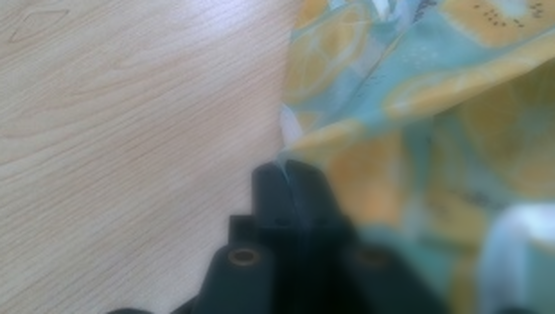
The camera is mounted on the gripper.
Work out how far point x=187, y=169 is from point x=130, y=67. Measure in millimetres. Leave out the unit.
60
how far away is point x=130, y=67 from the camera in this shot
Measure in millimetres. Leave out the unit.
170
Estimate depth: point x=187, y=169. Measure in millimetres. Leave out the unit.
144
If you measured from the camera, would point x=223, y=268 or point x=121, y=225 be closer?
point x=223, y=268
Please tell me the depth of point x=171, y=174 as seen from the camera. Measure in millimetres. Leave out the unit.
143
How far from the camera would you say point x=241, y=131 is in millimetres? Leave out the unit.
153
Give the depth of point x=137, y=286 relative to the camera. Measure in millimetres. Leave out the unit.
122
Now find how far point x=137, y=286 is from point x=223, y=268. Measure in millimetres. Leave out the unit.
68
